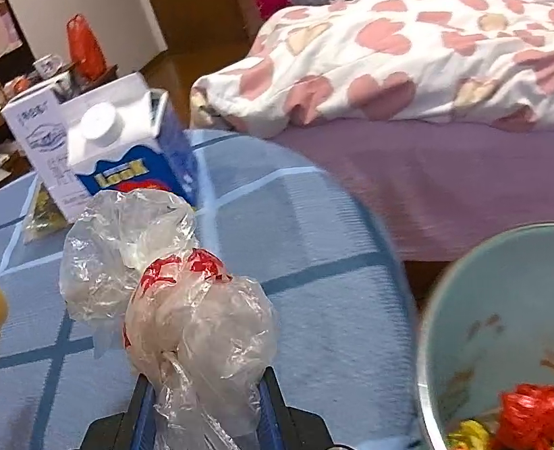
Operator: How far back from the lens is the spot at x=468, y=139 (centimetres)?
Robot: Approx. 67.3 centimetres
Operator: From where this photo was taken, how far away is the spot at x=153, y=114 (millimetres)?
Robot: Approx. 281 millimetres
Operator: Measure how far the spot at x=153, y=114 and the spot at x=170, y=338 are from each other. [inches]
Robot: Approx. 8.6 inches
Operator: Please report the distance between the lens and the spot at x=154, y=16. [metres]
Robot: Approx. 3.596 metres
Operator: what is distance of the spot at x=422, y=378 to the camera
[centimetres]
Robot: Approx. 18.0 centimetres
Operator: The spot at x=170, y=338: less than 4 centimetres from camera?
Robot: No
